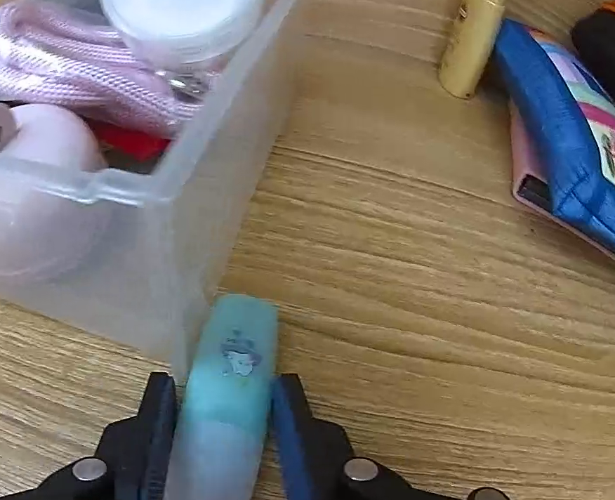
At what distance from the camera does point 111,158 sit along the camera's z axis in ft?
0.538

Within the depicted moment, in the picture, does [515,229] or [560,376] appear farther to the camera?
[515,229]

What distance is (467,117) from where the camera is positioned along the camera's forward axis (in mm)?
270

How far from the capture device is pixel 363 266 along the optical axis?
0.554 feet

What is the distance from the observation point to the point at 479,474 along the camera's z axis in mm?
123

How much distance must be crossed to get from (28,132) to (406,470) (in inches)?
6.23

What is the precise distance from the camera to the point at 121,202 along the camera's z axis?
0.219 feet

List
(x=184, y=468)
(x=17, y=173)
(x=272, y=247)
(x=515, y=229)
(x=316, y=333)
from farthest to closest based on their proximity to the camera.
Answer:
(x=515, y=229)
(x=272, y=247)
(x=316, y=333)
(x=184, y=468)
(x=17, y=173)

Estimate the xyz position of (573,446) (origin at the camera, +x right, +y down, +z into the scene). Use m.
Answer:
(0.109, 0.072, 0.134)

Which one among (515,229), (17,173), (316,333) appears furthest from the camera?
(515,229)

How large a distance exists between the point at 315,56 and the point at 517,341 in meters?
0.227

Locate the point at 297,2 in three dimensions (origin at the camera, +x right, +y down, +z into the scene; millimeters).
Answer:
(0, -95, 148)

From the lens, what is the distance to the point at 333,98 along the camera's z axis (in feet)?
0.819

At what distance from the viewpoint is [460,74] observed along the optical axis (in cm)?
27.4

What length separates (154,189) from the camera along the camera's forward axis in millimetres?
67

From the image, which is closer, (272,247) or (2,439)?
(2,439)

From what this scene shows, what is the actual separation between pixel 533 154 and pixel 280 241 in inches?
6.00

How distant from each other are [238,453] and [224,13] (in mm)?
146

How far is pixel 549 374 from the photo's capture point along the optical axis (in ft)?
0.503

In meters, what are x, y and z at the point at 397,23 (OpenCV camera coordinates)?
(0.076, -0.172, 0.297)

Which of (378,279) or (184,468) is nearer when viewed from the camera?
(184,468)

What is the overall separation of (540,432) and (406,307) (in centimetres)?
7.3

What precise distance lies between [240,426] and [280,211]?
0.097m
